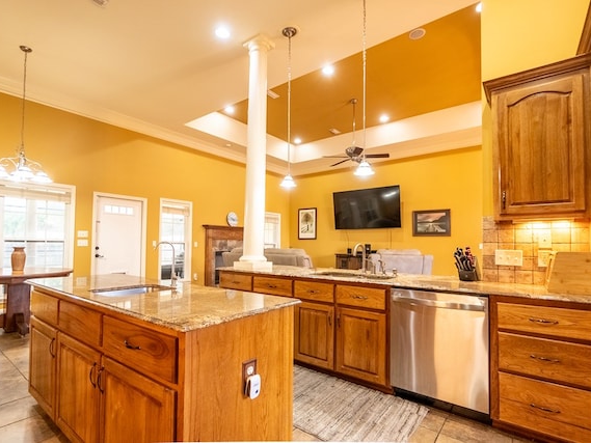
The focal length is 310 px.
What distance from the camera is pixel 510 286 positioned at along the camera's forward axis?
2240 millimetres

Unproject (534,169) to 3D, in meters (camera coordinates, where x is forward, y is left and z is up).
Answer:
(2.14, -1.62, 0.35)

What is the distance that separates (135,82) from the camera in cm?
423

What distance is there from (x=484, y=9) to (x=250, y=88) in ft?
7.53

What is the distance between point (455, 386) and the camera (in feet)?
7.07

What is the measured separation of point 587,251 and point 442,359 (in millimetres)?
1219

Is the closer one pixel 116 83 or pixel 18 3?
pixel 18 3

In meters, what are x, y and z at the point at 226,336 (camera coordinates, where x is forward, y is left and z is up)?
(1.20, 0.27, -0.46)

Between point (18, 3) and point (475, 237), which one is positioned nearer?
point (18, 3)

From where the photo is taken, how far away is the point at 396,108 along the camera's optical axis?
19.3ft

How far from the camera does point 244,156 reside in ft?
24.3

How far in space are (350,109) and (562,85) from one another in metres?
4.08

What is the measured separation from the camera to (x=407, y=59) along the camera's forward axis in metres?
4.33

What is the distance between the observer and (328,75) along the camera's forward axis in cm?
472

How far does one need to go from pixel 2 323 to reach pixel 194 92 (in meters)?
3.90

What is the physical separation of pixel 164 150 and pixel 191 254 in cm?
217

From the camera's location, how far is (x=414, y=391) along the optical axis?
2.30m

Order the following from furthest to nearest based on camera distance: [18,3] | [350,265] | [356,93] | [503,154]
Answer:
[350,265]
[356,93]
[18,3]
[503,154]

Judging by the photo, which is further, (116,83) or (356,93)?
(356,93)

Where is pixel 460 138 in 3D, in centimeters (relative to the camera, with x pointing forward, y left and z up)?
(618, -325, 164)

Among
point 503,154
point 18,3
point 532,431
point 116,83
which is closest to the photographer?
point 532,431

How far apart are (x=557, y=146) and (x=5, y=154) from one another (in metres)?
6.11

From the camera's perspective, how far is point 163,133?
19.4 feet
